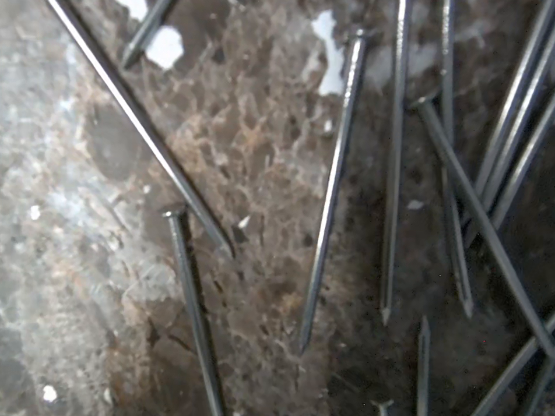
Q: Find the distance between the spot at x=384, y=152 and the camera.
Options: 15.5 centimetres | 10.0 centimetres | 6.4 centimetres | 24.2 centimetres
A: 10.0 centimetres
Q: 12 centimetres: is the spot at x=169, y=113 farther than that from the camera?
Options: Yes | No
A: No
Q: Report the depth value at the spot at x=227, y=170.
Options: 9.3 centimetres | 17.1 centimetres | 31.2 centimetres | 5.1 centimetres
A: 9.3 centimetres
Q: Find out if the spot at x=24, y=352 is farther than 20 centimetres from the camera
Options: Yes | No
A: No
Q: How far does the spot at x=206, y=150 lie from the point of view of this shot?
Options: 6.3 centimetres | 9.1 centimetres
A: 9.1 centimetres
Q: i need the depth for the spot at x=84, y=92
Options: 35.8 centimetres | 8.3 centimetres | 74.3 centimetres | 17.3 centimetres
A: 8.3 centimetres
Q: Estimate, in the real 3D scene, the distance from the spot at x=169, y=113 to the spot at x=234, y=180.
Options: 2.1 centimetres | 6.4 centimetres | 3.7 centimetres
A: 2.1 centimetres
Q: Distance between the spot at x=227, y=170 and the spot at x=84, y=92 please
Options: 3.7 centimetres | 6.8 centimetres | 2.0 centimetres
A: 3.7 centimetres
